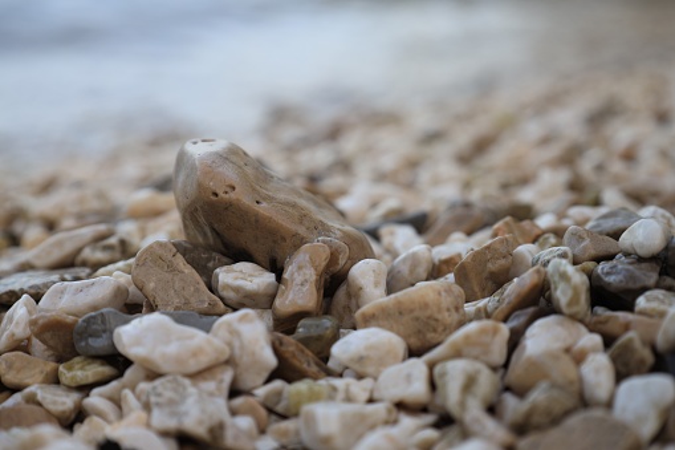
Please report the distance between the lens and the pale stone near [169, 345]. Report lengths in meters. 0.324 m
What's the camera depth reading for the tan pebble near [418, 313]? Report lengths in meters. 0.340 m
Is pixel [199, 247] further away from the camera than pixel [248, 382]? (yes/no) Yes
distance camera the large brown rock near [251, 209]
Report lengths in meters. 0.371 m
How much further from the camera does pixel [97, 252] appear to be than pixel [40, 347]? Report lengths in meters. 0.082 m
